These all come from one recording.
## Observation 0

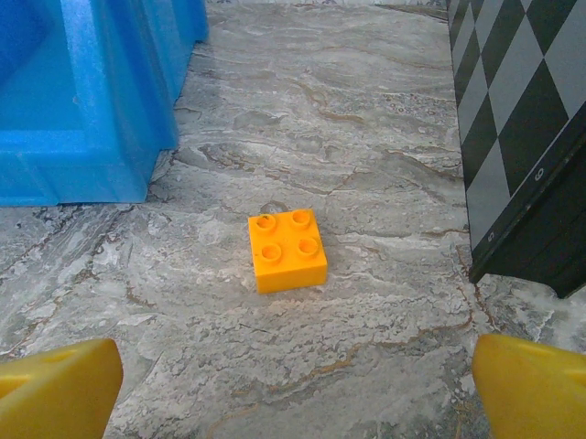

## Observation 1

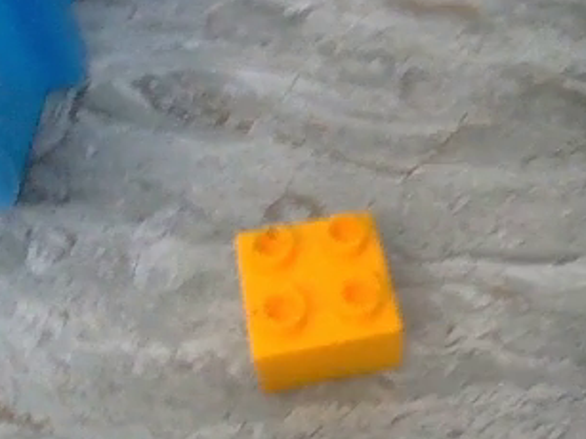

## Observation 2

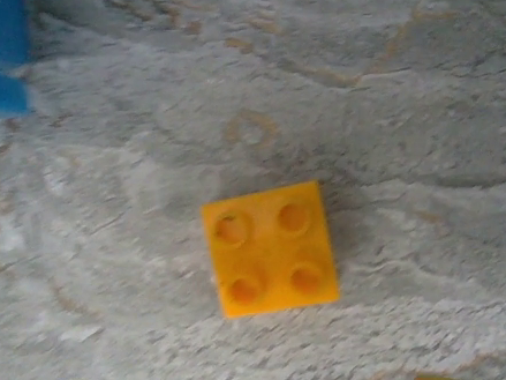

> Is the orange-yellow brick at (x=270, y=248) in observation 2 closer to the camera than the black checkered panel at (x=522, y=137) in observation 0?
yep
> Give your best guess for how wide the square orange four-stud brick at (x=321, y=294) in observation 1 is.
approx. 31 mm
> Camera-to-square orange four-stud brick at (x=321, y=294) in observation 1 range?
approx. 159 mm
